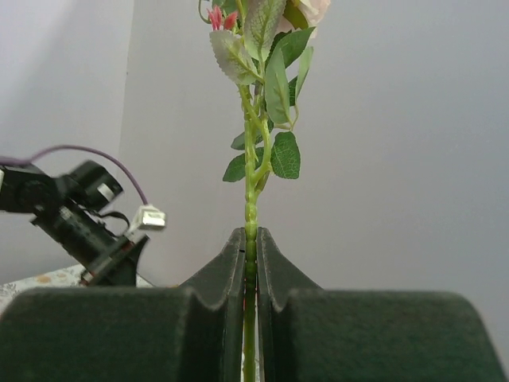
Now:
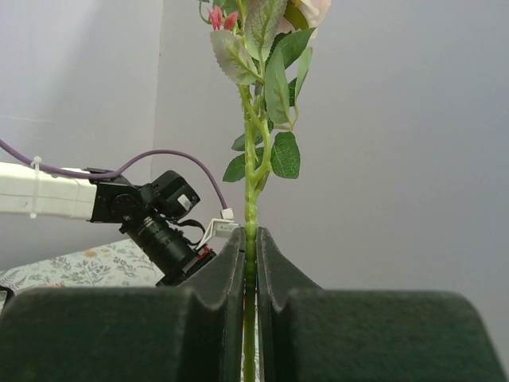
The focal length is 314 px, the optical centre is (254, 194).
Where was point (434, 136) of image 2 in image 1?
[394, 166]
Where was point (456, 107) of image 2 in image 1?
[413, 139]
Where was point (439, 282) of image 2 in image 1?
hidden
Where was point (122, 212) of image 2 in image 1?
moved
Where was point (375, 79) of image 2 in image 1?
[339, 109]
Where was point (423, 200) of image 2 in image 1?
[385, 226]
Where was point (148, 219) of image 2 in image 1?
moved
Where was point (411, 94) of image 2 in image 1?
[372, 125]
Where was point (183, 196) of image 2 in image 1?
moved
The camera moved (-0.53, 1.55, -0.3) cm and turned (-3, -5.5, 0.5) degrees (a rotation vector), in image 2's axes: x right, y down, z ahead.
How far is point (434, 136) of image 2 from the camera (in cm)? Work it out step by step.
Same point in image 1: (394, 166)
Lens distortion: small
With the camera's turn undone = (394, 166) rotated by (3, 5.5, -0.5) degrees = (433, 146)
Parallax in y = 146 - 136 = 10 px
Pixels from centre = 146 - 194 = -48 px
Depth = (focal length * move down - pixels from centre * move ahead) / parallax = (314 * 1.55 - (-48) * (-0.3)) / 10 = (486.7 - 14.4) / 10 = 472.3 / 10 = 47.2 cm
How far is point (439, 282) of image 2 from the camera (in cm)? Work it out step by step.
Same point in image 1: hidden, so can't triangulate
Depth: about 48.5 cm
